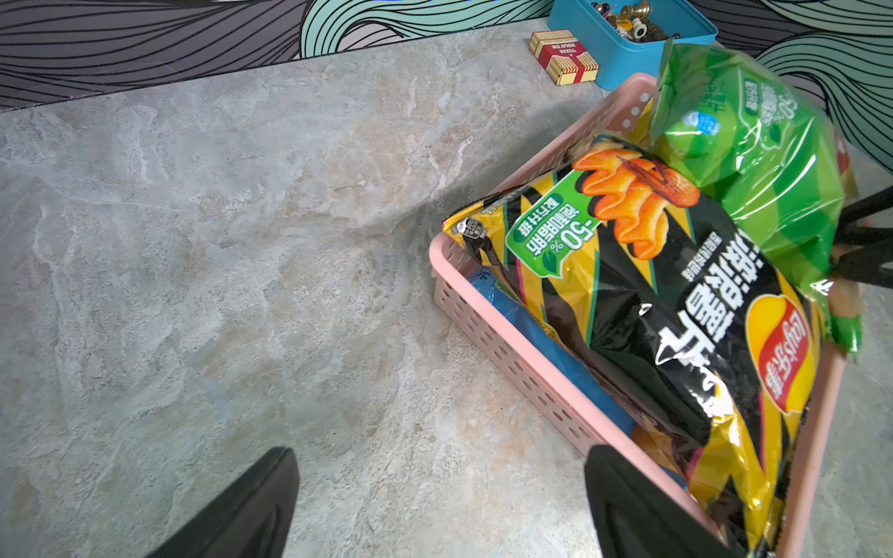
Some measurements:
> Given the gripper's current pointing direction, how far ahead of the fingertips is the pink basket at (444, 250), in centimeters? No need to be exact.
Close to 14 cm.
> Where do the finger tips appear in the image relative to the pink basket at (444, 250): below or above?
In the image, the finger tips are below the pink basket at (444, 250).
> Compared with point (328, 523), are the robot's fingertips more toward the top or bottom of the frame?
The robot's fingertips are closer to the top edge than point (328, 523).
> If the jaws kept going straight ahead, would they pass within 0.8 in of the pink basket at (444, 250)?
Yes.
